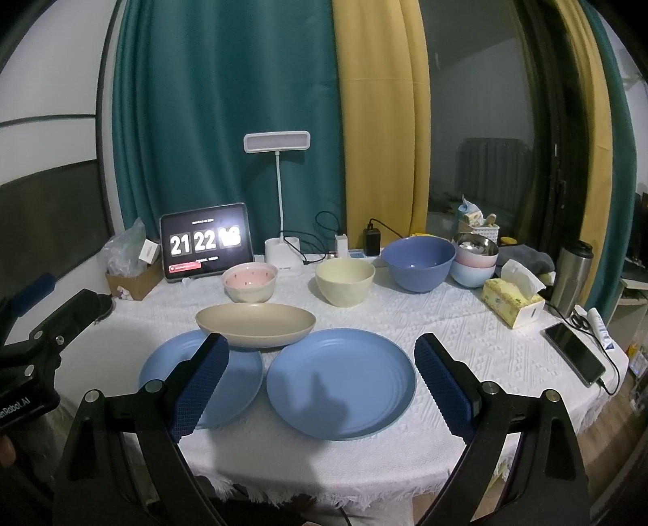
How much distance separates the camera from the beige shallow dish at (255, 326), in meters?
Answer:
0.412m
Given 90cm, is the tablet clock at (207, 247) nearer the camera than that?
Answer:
yes
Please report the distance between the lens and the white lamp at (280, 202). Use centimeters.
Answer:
60.6cm
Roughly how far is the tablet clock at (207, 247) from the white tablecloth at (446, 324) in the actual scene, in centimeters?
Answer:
57.5cm
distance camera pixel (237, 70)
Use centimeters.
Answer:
48.4cm
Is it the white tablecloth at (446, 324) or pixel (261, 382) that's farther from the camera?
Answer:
the white tablecloth at (446, 324)
